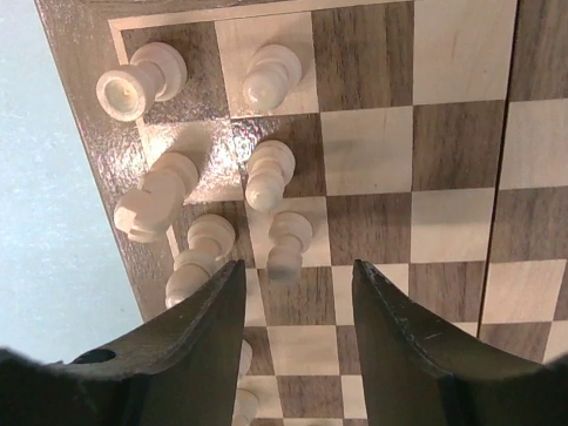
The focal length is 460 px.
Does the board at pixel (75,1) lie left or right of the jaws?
Left
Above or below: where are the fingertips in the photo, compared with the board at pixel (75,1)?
Below
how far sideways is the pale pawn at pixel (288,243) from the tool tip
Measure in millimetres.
4 millimeters left
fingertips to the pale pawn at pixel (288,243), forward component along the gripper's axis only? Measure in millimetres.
13 millimeters
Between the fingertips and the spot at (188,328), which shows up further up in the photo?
The fingertips
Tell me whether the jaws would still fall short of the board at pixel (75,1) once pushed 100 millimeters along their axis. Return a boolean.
False
